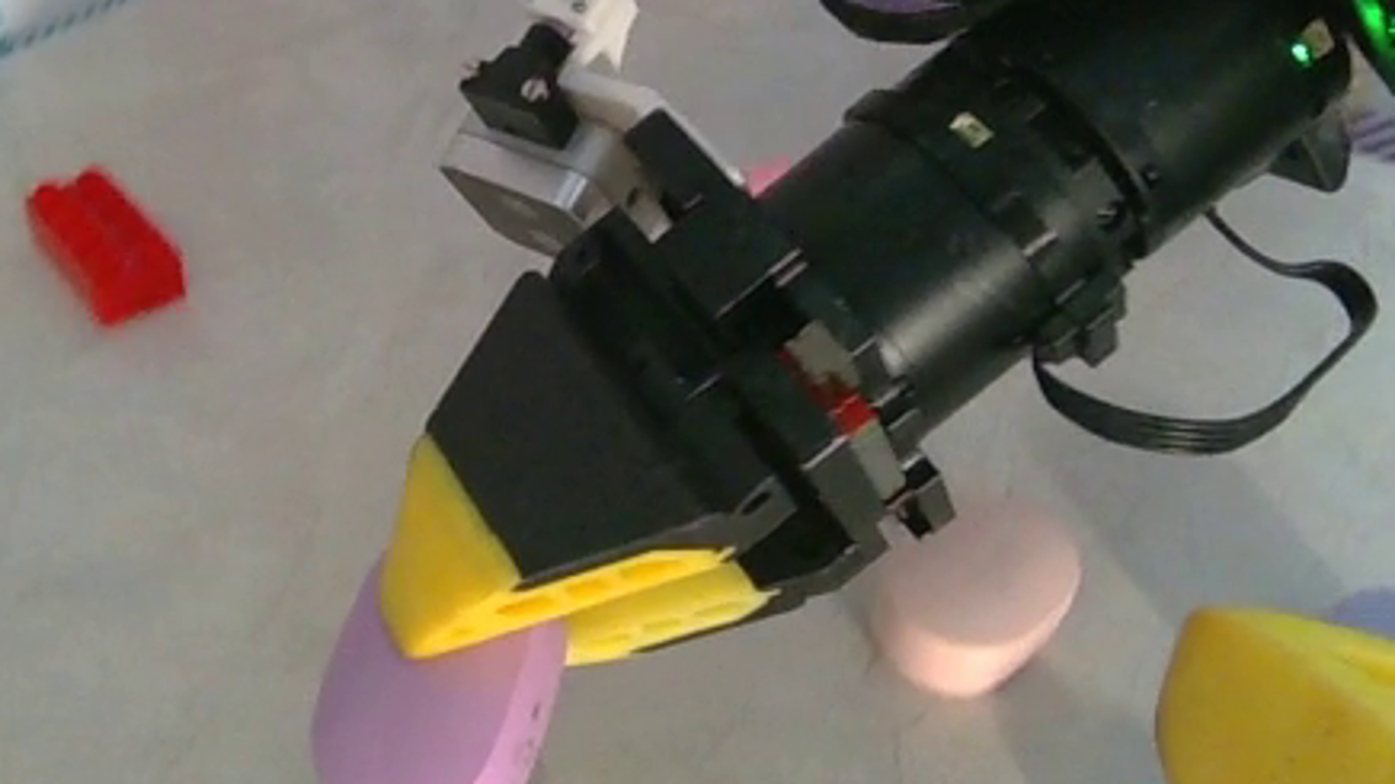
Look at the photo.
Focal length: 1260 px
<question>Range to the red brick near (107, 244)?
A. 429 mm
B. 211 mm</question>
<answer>A. 429 mm</answer>
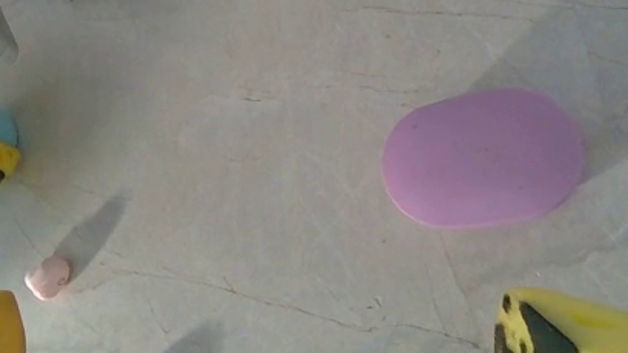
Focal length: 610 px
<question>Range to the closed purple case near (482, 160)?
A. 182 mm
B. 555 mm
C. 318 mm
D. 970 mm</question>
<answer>A. 182 mm</answer>
